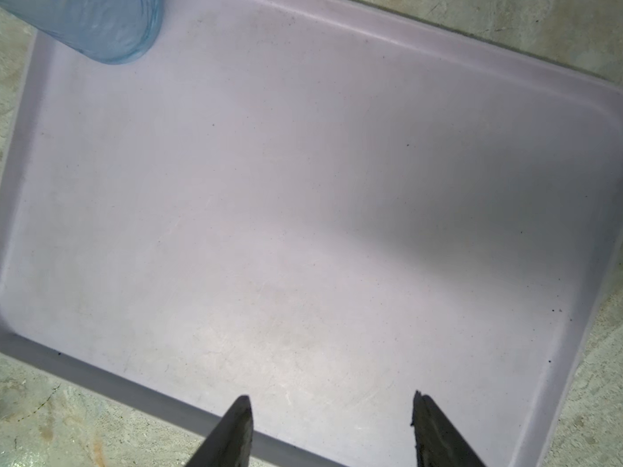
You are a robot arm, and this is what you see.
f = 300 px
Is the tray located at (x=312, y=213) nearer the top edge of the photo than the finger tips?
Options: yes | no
yes
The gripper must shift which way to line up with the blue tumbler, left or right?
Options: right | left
left
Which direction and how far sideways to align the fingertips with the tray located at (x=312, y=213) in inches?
0.4 inches to the left
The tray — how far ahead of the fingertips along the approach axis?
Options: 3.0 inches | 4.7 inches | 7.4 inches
4.7 inches
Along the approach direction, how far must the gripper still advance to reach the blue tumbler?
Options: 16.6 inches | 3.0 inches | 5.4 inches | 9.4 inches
5.4 inches
